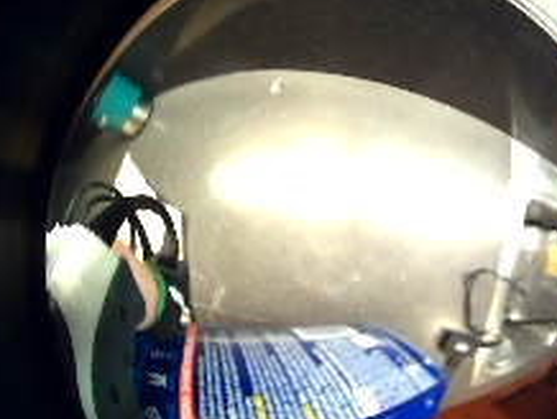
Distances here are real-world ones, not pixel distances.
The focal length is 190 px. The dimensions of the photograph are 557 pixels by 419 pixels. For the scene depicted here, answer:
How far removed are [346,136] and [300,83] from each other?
0.119m

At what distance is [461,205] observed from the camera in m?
0.201

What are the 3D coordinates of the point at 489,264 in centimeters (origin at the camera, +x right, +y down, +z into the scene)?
(33.2, 7.7, 17.6)

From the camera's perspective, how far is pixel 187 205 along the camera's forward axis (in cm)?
31.3

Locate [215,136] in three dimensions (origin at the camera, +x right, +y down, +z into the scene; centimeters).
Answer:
(-10.4, -11.4, 31.0)

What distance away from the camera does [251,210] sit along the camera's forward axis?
11.17 inches

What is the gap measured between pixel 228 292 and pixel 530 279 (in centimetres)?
56.9

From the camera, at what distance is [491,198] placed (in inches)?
7.31

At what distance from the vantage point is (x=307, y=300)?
0.829ft

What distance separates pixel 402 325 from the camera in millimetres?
212

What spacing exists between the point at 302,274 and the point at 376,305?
0.382ft

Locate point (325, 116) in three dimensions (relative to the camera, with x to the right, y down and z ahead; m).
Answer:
(0.058, -0.137, 0.268)

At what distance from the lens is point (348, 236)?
0.244 m

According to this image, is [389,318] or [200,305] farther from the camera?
[200,305]

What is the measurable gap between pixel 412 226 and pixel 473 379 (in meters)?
0.385

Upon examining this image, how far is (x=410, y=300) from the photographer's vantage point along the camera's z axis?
0.699 feet

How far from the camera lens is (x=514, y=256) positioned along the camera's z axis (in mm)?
157

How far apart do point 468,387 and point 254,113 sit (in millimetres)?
670

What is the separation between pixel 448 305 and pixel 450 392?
0.232 metres
